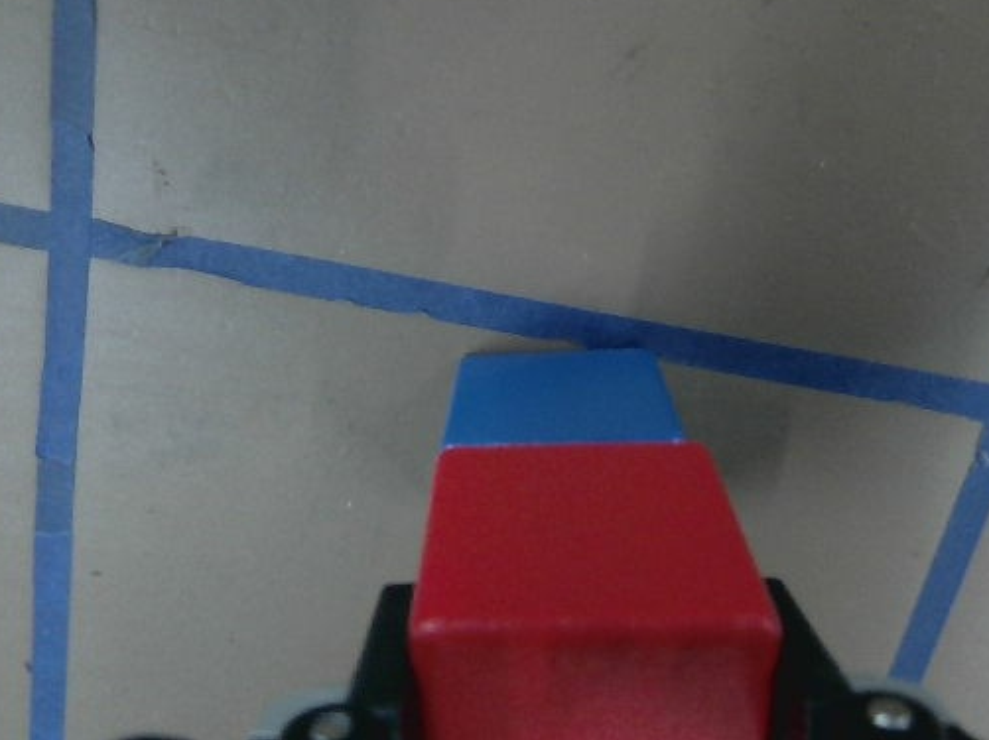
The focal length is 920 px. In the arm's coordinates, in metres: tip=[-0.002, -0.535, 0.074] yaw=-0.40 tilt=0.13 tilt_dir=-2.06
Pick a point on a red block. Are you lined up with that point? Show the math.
Red block: at (597, 626)
Going straight down, the gripper lands at: (579, 630)
Offset right in the picture ≈ 0.001 m
Offset up in the picture ≈ 0.022 m
Picture right, in the arm's axes = (cos(yaw), sin(yaw)) = (cos(-0.40), sin(-0.40)) = (0.921, -0.389)
Picture up, in the arm's axes = (-sin(yaw), cos(yaw)) = (0.389, 0.921)
Move = offset right × picture right + offset up × picture up = 0.001 × (0.921, -0.389) + 0.022 × (0.389, 0.921) = (0.009, 0.020) m
Goal = tip + move = (-0.002, -0.535) + (0.009, 0.020) = (0.007, -0.515) m
Length of the move = √(0.009² + 0.020²) = 0.022 m
Lined up (within 0.02 m)? 0.022 ≥ 0.02, so no
